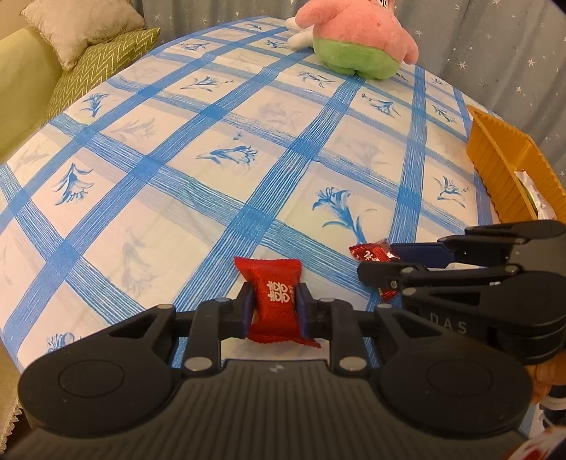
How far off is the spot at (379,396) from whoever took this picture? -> 1.9 inches
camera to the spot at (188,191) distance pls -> 8.6 inches
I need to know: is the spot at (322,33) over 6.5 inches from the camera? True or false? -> true
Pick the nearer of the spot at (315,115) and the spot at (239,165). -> the spot at (239,165)
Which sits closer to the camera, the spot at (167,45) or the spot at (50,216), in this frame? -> the spot at (50,216)
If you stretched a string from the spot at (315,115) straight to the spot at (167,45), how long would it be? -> 14.0 inches
